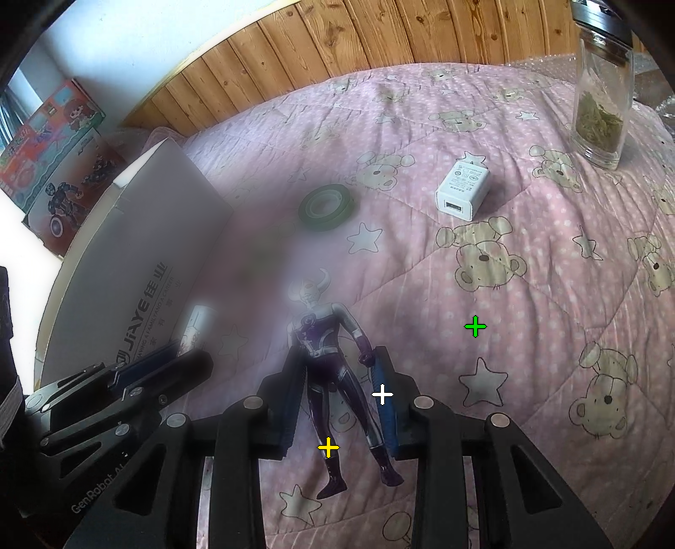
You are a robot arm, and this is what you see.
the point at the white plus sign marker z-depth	9cm
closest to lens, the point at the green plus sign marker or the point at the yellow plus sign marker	the point at the yellow plus sign marker
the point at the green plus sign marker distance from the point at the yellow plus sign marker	10cm
